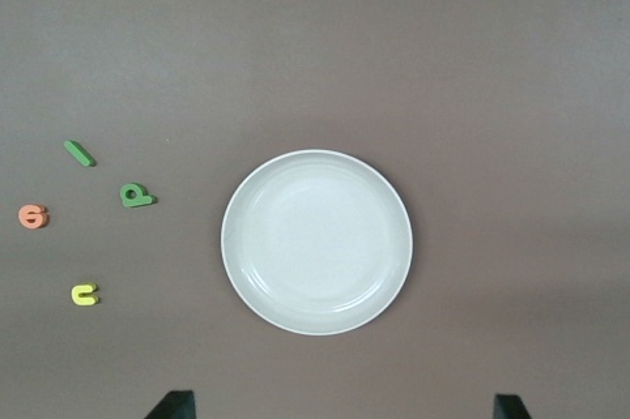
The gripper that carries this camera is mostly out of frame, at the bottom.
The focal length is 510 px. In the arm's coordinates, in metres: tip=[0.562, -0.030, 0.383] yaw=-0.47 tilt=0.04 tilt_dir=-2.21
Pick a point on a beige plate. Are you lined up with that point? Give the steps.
Beige plate: pixel (318, 242)
Spot straight below the gripper: (371, 220)
Gap right in the image ≈ -0.057 m
Gap up in the image ≈ -0.023 m
Image right, in the arm's axes = (cos(yaw), sin(yaw)) = (cos(-0.47), sin(-0.47)) = (0.892, -0.453)
Image up, in the arm's axes = (-sin(yaw), cos(yaw)) = (0.453, 0.892)
Move = gap right × image right + gap up × image up = -0.057 × (0.892, -0.453) + (-0.023) × (0.453, 0.892) = (-0.061, 0.005) m
New position = tip + move = (0.562, -0.030) + (-0.061, 0.005) = (0.501, -0.025) m
Distance to move = √((-0.061)² + 0.005²) = 0.061 m
Lined up (within 0.02 m)? 0.061 ≥ 0.02, so no
